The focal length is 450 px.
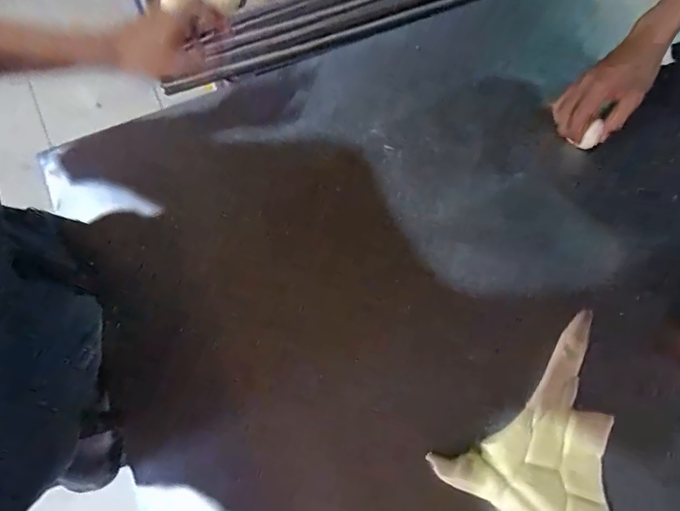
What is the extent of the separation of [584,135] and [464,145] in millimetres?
168

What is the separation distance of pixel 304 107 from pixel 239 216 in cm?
19.3

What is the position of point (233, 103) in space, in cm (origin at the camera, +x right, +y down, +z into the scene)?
(-16.1, -22.8, 68.5)

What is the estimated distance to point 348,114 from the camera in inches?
26.89

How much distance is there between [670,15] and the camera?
617mm

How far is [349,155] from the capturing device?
2.173 ft

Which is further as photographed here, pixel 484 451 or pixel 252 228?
pixel 252 228

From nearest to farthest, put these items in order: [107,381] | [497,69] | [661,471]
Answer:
[107,381] → [661,471] → [497,69]

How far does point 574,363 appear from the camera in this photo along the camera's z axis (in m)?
0.579

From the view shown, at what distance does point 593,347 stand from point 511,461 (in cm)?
21.3

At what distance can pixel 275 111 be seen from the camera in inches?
26.92

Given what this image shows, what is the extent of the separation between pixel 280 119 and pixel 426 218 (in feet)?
0.861

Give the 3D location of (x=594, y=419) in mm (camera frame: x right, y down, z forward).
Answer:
(316, 203, 562)

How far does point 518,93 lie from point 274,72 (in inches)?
14.61

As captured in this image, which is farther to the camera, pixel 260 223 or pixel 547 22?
pixel 547 22

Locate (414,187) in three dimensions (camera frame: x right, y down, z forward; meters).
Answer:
(0.107, -0.099, 0.663)

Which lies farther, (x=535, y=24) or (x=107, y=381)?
(x=535, y=24)

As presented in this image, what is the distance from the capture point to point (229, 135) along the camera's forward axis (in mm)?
674

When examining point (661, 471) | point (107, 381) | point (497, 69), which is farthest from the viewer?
point (497, 69)

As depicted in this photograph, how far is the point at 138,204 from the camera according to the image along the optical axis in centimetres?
62.4

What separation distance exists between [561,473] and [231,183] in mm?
566

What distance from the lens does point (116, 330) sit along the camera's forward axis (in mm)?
545

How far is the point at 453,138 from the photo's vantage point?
671mm
